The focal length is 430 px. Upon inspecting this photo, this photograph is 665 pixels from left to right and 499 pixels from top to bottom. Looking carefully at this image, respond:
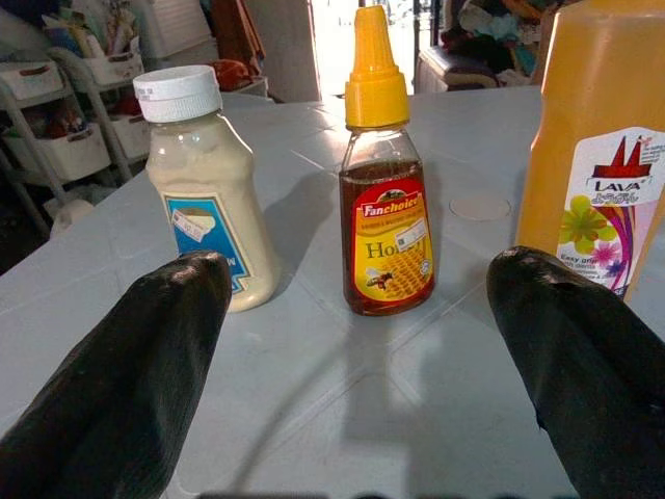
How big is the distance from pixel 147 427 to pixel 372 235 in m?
0.17

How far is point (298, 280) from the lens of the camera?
0.30 meters

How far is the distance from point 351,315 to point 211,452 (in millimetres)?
108

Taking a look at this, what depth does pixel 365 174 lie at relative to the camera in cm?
21.7

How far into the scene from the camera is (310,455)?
18.8 centimetres

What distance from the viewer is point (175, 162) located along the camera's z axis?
0.22 m

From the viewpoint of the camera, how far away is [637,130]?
14.7cm

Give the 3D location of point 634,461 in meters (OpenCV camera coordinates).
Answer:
(0.043, 0.031, 0.062)

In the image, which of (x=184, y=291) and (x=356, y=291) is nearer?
(x=184, y=291)

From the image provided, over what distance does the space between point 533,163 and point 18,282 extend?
1.259 ft

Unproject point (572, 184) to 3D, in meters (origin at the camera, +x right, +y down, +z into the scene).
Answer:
(0.092, -0.024, 0.166)

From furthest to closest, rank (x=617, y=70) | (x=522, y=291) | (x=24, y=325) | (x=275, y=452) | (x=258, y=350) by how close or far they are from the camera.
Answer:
(x=24, y=325) → (x=258, y=350) → (x=275, y=452) → (x=617, y=70) → (x=522, y=291)

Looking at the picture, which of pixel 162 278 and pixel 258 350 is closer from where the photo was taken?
pixel 162 278

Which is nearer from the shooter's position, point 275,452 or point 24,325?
point 275,452

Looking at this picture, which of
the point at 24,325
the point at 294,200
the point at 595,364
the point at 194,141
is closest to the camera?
the point at 595,364

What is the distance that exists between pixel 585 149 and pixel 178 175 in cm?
18.7

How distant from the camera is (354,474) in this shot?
17.9cm

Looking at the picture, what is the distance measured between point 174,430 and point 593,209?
0.17 metres

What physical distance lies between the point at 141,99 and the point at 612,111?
7.87 inches

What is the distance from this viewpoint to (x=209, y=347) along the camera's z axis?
0.294ft

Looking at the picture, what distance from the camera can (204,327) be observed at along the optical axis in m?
0.09

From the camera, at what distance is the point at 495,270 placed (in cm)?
10.1

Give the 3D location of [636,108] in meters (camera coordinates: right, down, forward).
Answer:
(0.102, -0.047, 0.145)
